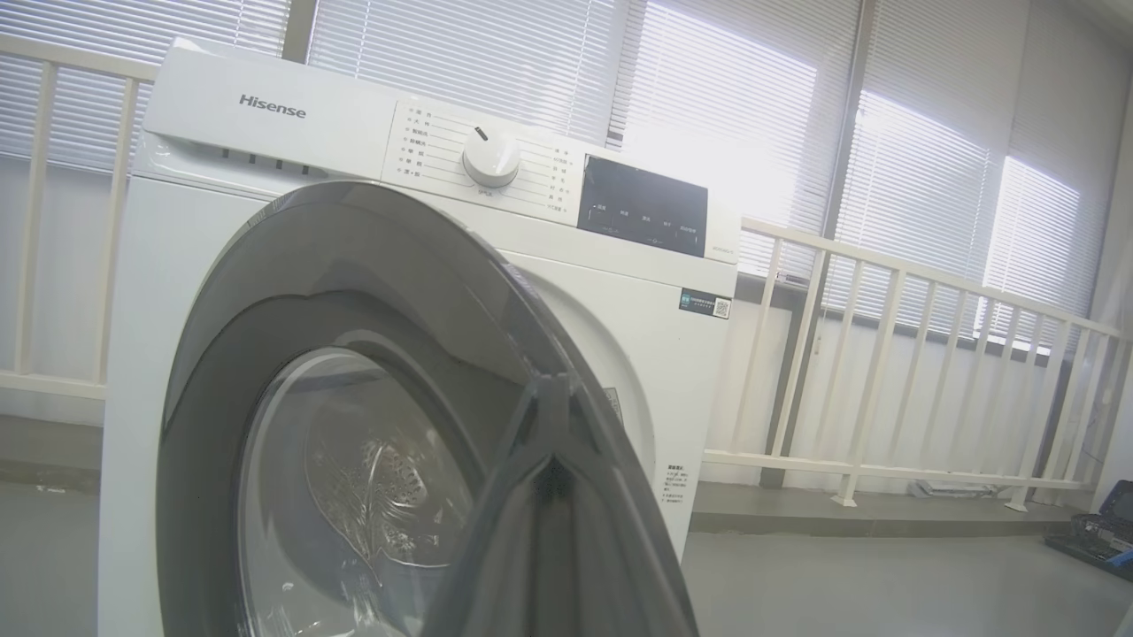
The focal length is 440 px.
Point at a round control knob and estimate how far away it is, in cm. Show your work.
Pixel: (489, 147)
Edge pixels: (463, 149), (518, 167)
Apparent size = sqrt((518 - 463)**2 + (167 - 149)**2) = 58 px
True size ~ 5.1 cm
Depth = focal length * true size / apparent size = 440 * 5.1 / 58 = 38.7 cm
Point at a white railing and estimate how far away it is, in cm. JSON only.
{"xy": [1005, 417], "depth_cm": 155.6}
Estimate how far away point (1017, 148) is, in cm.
160.3
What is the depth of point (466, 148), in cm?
39.3
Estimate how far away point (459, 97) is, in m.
1.206
